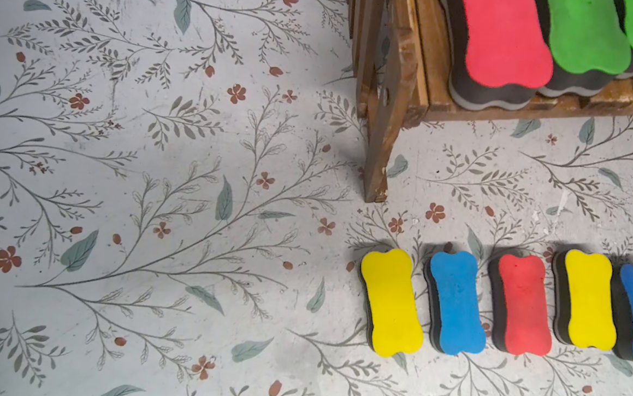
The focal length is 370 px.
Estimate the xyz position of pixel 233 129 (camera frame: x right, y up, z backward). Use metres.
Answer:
(-0.068, 0.053, -0.325)

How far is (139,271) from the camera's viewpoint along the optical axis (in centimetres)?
29.4

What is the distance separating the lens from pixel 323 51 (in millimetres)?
345

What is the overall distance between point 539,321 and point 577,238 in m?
0.086

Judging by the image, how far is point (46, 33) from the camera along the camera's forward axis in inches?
13.88

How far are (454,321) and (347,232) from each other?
10.4 cm

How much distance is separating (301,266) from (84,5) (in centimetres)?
29.2

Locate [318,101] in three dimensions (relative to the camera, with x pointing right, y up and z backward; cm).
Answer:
(0.4, 7.9, -33.1)

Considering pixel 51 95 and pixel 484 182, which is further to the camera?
pixel 51 95

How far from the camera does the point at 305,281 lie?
0.288 meters

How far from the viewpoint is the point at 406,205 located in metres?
0.304

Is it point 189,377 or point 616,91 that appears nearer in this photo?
point 616,91

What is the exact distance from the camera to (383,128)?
196 millimetres

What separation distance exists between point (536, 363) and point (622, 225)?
0.142 metres

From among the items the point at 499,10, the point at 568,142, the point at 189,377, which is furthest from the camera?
the point at 568,142

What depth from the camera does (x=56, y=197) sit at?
31.2 cm

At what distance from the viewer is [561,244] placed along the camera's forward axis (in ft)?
0.954

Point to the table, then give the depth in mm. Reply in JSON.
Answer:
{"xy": [89, 174], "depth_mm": 316}
